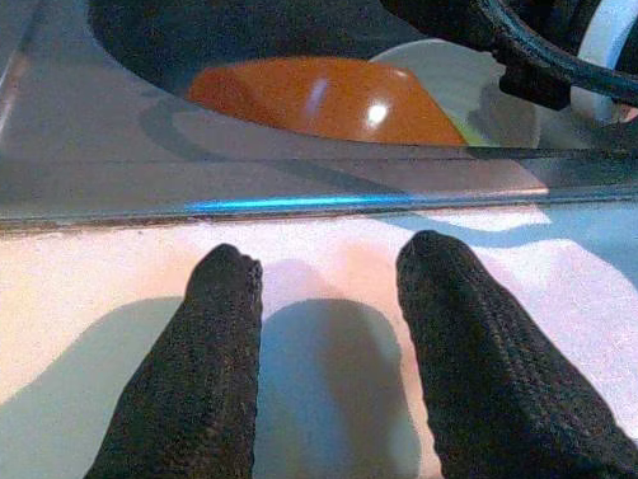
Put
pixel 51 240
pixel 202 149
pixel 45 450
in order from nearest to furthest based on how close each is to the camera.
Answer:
pixel 45 450 → pixel 51 240 → pixel 202 149

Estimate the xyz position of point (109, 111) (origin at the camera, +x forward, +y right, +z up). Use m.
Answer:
(0.152, -0.064, 0.039)

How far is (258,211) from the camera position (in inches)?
5.32

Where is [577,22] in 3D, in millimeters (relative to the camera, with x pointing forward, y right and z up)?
(170, 84, 71)

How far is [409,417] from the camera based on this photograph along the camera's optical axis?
110 mm

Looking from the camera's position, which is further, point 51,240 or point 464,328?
point 51,240

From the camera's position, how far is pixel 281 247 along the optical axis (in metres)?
0.13

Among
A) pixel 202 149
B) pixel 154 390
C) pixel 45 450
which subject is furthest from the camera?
pixel 202 149

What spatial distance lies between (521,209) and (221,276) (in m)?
0.11

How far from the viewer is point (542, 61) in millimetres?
156

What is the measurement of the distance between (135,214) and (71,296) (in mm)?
26

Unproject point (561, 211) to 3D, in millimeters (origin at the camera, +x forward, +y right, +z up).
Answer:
(161, 74, 8)

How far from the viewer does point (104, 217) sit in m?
0.12

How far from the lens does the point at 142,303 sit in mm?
113

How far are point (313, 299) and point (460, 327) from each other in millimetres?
52

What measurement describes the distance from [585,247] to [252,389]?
115mm

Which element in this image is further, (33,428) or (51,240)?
(51,240)

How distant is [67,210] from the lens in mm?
121

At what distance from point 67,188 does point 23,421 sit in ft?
0.19

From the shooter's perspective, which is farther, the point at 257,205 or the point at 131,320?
the point at 257,205

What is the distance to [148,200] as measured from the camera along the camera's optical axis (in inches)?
5.09

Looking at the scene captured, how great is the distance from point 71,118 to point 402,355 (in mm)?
114

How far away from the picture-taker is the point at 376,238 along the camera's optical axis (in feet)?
0.45
